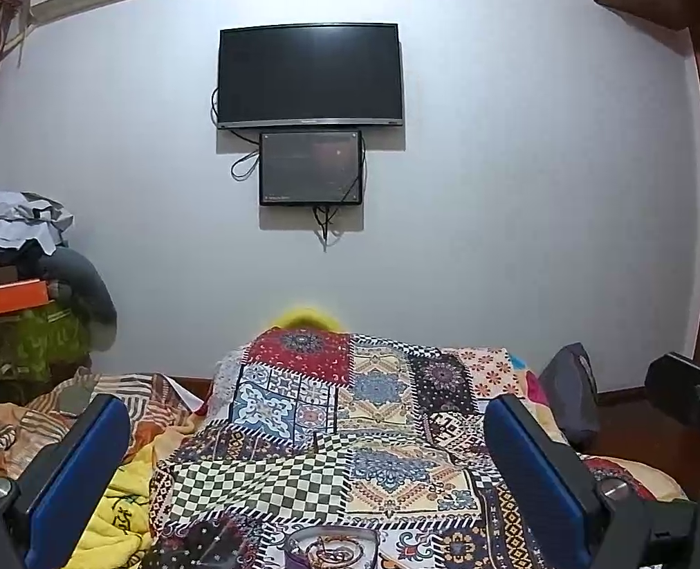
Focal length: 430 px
Operator: quick q: the point at [337, 353] farther from cam than the point at [532, 46]?
Robot: no
Operator: Compute the norm of the vector from the point at [429, 556] to the point at [532, 46]. Use m.
Robot: Best guess: 1.94 metres.
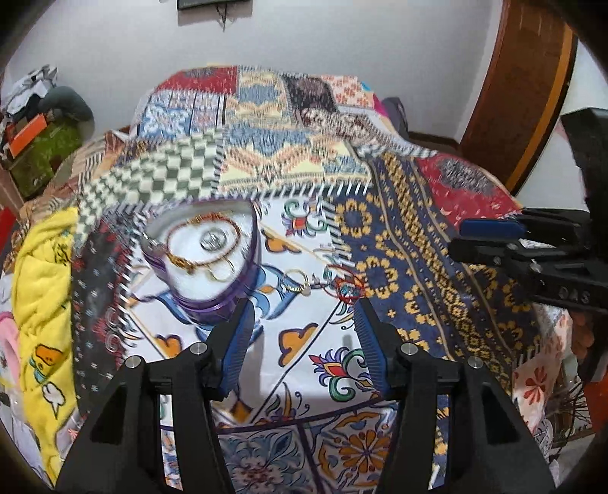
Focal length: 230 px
Operator: quick q: the point at [172, 228] farther from cam than the point at [271, 137]?
Robot: no
Operator: Compute the norm of the vector from the point at [271, 137] to the point at [328, 152]. Use m.
Robot: Best guess: 0.08 metres.
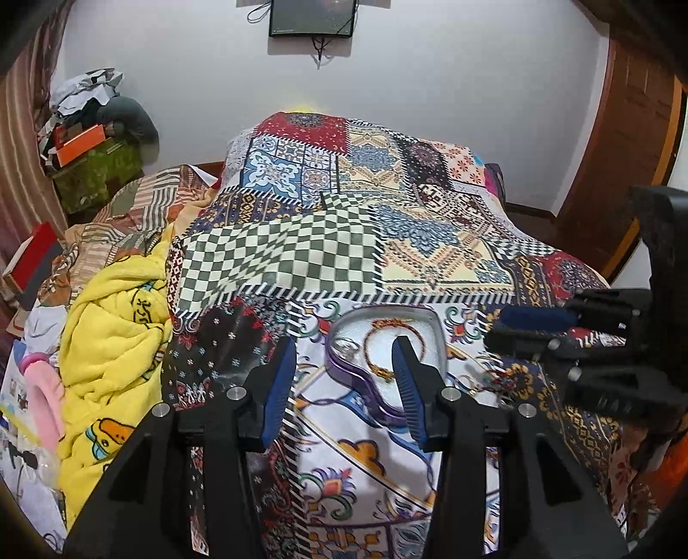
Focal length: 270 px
Operator: quick q: the point at [303, 225] farther from cam than the point at [487, 112]?
Robot: no
Operator: Compute the norm of the vector from the point at [487, 112] to the point at [156, 176]. Use m.
Robot: Best guess: 1.76 metres.
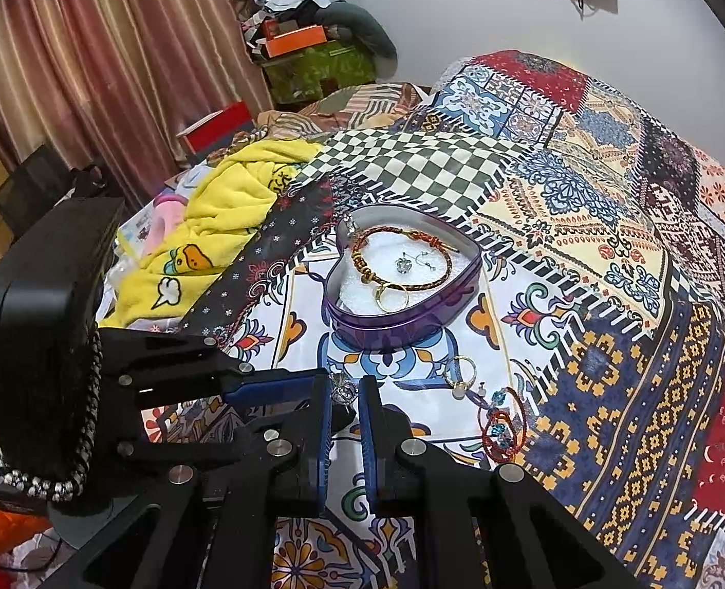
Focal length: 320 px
Operator: quick q: the point at [344, 419] farther from cam than the point at [236, 263]?
Robot: no
Operator: Compute the norm of the vector from the point at [552, 125] to the point at [289, 157]. Use m.
Robot: Best guess: 0.47 metres.
